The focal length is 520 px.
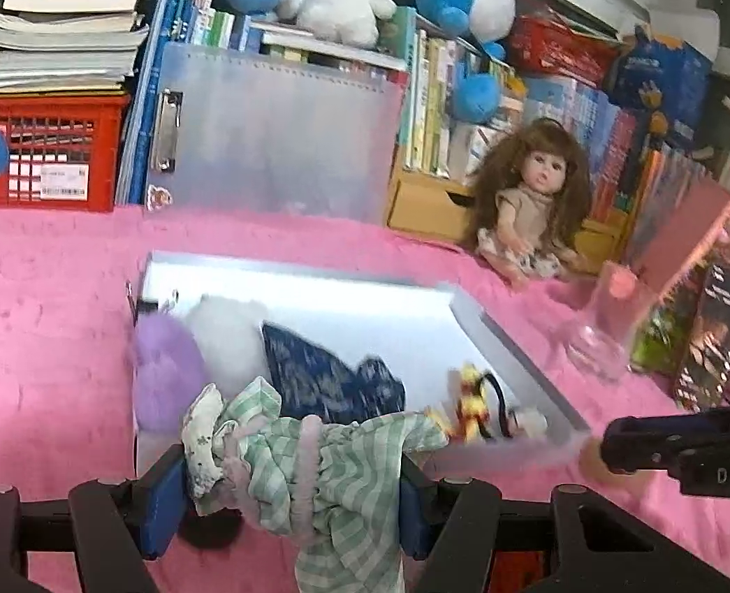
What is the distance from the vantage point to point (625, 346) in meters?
0.54

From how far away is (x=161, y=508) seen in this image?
0.10m

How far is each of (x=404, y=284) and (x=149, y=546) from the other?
42.7 centimetres

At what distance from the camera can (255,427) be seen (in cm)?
14.1

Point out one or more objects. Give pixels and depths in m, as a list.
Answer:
- white tray (508, 350): 0.443 m
- checked cloth (311, 471): 0.130 m

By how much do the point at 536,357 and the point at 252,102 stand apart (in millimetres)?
446

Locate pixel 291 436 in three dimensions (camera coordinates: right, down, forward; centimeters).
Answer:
(-2.0, 3.8, 13.9)

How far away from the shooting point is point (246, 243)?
0.57 metres

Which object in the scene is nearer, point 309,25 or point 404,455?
point 404,455

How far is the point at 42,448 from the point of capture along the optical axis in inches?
9.08

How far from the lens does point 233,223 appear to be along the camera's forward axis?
61.0 centimetres

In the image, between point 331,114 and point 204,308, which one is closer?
point 204,308

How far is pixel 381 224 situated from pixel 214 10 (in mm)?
376

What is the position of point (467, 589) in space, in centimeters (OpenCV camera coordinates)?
(1.6, 4.0, 6.3)

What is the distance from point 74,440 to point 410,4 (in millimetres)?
773

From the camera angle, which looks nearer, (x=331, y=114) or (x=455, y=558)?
(x=455, y=558)

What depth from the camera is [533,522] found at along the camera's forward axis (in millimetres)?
92

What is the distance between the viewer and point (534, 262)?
75.2 cm
